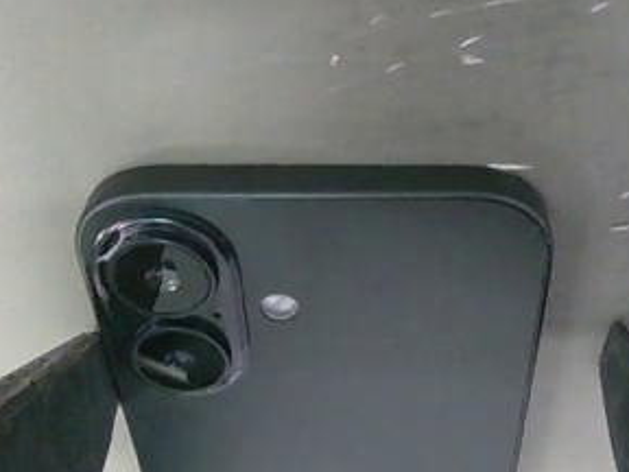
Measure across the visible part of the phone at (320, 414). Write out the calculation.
Physical span ≈ 7.1 cm
Edge pixels: (125, 414), (523, 414)
Span in pixels = 523 − 125 = 398 px
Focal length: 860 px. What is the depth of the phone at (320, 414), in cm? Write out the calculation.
Distance = focal length × physical span / span in pixels = 860 × 7.1 / 398 = 15.3 cm
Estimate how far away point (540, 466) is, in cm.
17.2
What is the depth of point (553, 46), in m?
0.11
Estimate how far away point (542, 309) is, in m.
0.14
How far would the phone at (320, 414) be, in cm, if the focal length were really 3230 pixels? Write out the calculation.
Distance = focal length × physical span / span in pixels = 3230 × 7.1 / 398 = 57.6 cm
